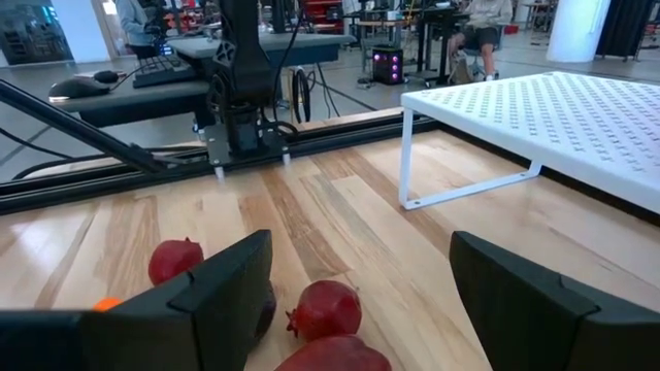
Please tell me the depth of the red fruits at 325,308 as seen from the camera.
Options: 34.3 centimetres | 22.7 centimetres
22.7 centimetres
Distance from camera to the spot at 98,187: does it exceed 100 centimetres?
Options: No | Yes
No
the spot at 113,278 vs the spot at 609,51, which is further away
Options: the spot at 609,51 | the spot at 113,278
the spot at 609,51
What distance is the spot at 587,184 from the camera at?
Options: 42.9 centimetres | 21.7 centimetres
42.9 centimetres
